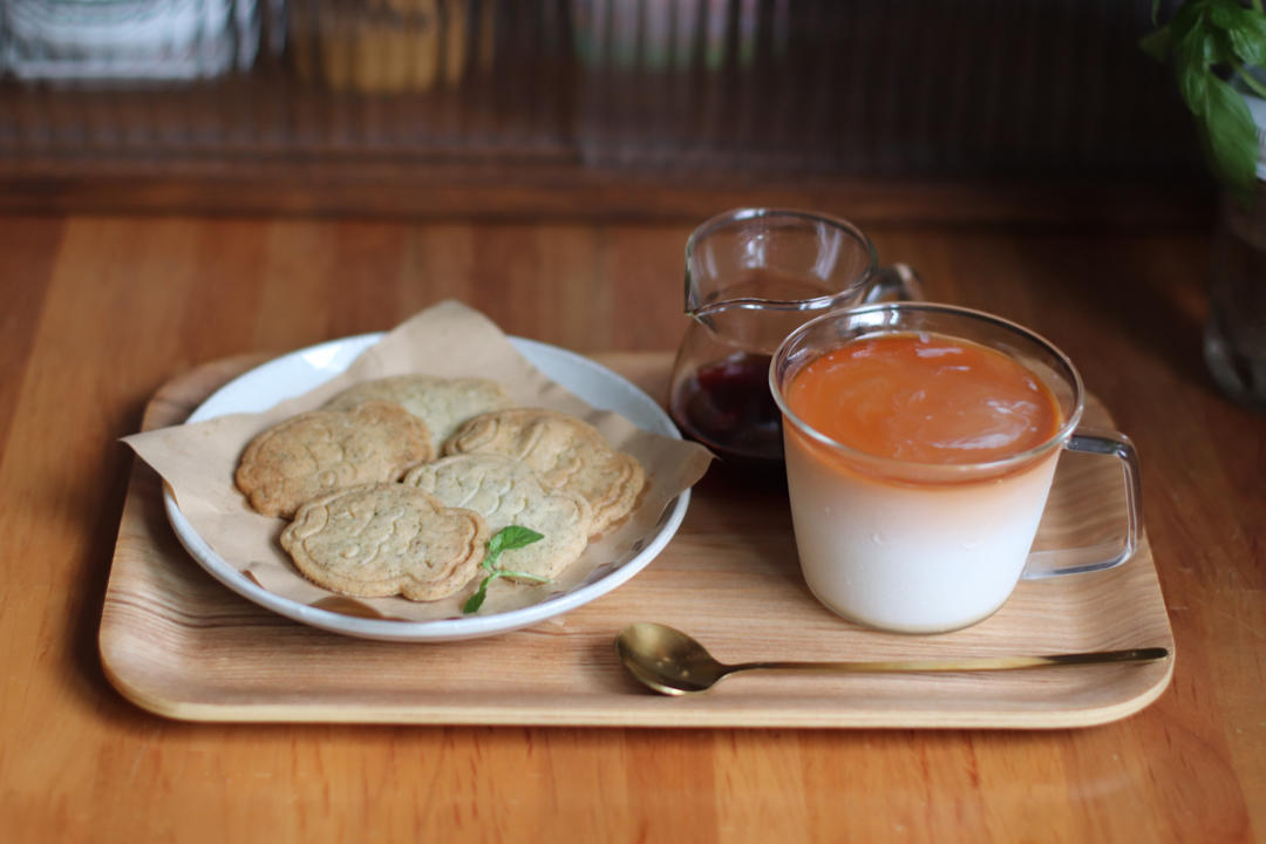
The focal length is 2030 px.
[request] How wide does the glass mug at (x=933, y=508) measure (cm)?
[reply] 10.3 centimeters
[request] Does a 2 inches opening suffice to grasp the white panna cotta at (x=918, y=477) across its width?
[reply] No
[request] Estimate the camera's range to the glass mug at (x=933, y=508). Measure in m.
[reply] 0.564 meters
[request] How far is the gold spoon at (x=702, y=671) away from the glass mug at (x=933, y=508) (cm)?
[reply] 8.2 centimeters
